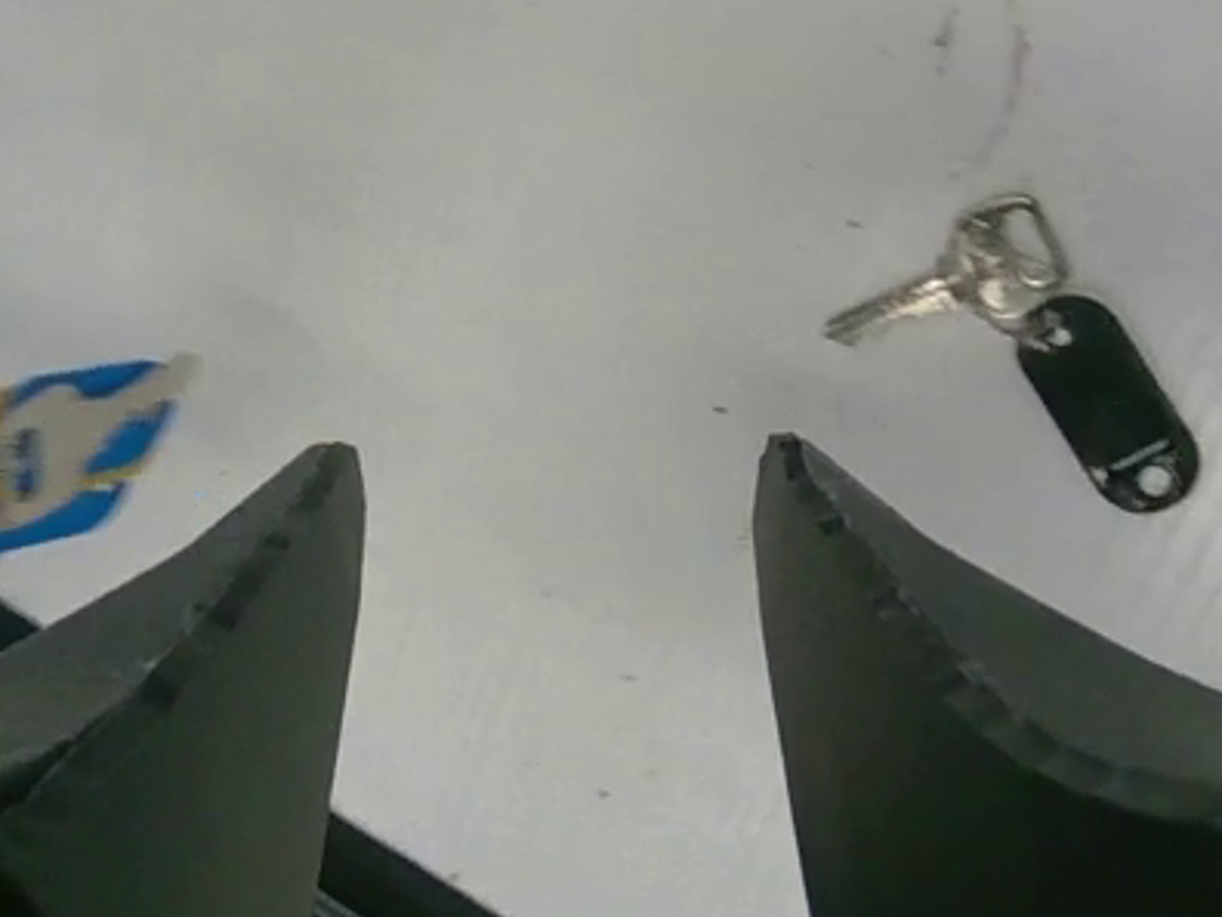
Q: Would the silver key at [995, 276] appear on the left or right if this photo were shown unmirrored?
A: right
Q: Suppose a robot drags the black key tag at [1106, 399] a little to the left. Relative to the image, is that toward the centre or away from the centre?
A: toward the centre
